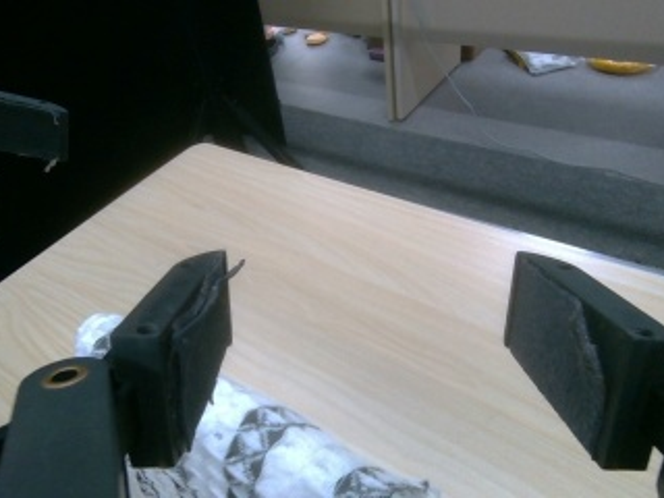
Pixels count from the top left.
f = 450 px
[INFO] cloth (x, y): (272, 457)
